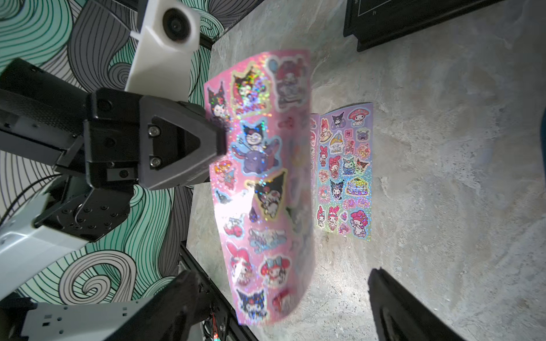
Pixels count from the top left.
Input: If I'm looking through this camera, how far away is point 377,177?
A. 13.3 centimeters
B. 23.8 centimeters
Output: B
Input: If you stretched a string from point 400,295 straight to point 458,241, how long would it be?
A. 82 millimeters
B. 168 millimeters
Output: B
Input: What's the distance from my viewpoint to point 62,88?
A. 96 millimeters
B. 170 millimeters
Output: B
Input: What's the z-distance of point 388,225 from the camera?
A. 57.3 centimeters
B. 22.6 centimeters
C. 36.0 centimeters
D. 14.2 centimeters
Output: B
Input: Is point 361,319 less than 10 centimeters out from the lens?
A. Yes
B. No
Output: B
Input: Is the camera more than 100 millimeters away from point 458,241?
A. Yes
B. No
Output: A
